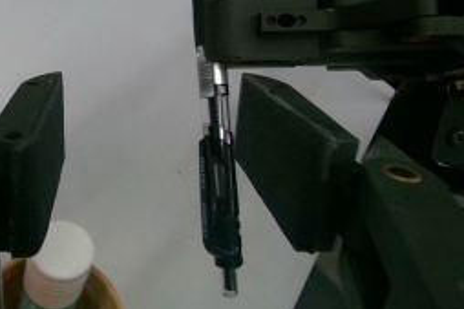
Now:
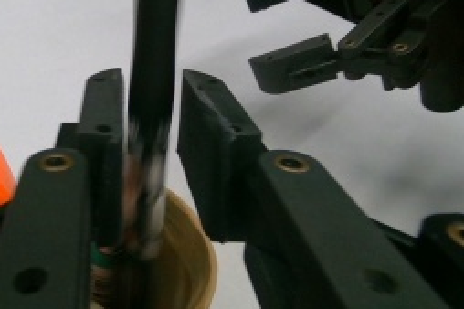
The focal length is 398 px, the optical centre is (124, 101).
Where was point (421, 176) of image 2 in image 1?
hidden
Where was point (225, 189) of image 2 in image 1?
on the gripper
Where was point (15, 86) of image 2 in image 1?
out of view
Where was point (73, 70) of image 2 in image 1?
out of view
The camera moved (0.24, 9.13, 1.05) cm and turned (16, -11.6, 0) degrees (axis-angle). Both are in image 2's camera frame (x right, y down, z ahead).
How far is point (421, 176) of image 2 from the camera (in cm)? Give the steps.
In image 1: hidden, so can't triangulate
Estimated depth: about 28.0 cm
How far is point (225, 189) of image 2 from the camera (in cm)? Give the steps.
In image 1: it moves with the camera, so can't triangulate
Estimated depth: about 8.0 cm
